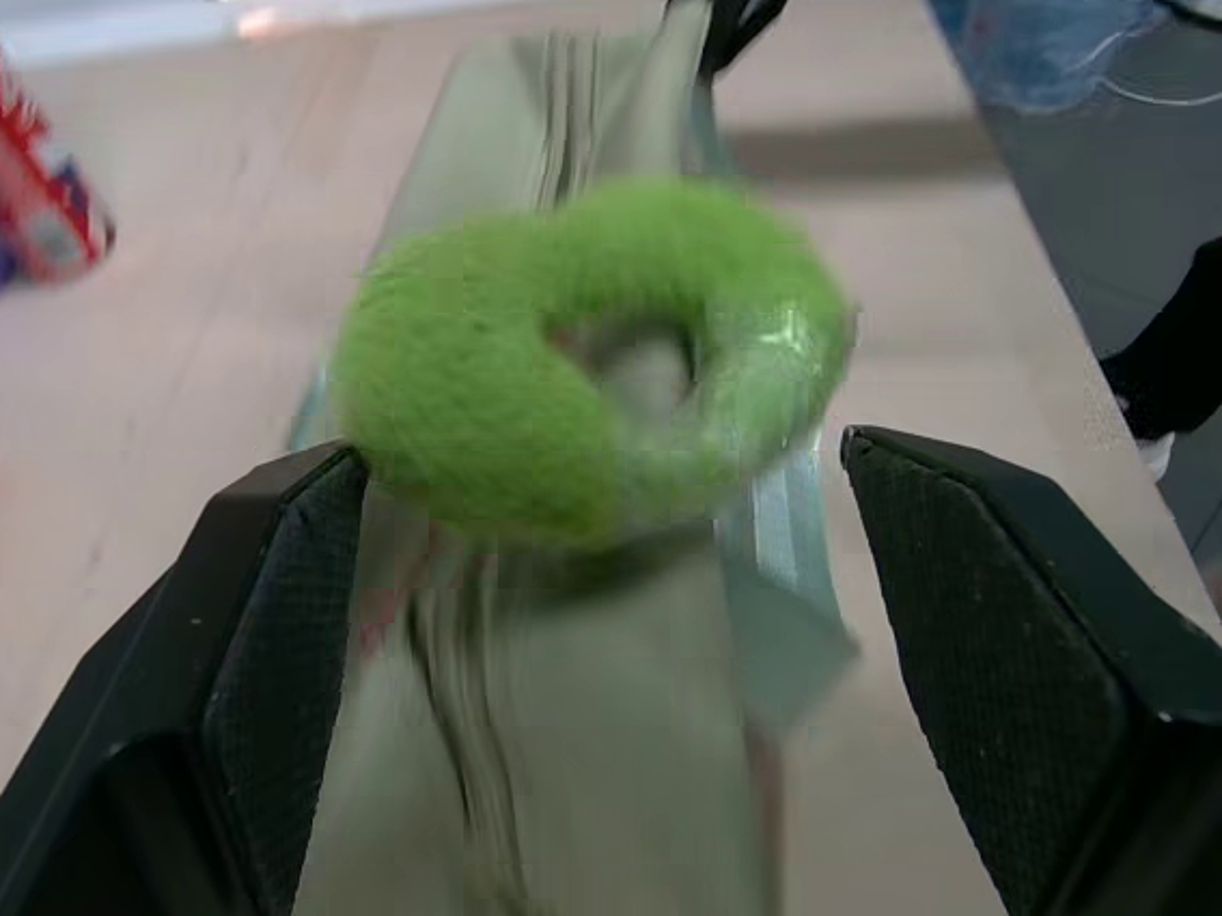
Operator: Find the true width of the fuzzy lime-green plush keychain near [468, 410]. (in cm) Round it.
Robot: Just about 4 centimeters.
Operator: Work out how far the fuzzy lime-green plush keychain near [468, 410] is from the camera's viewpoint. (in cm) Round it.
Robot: The depth is 10 centimeters.
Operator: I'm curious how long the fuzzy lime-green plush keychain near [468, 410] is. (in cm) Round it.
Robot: Probably 7 centimeters.
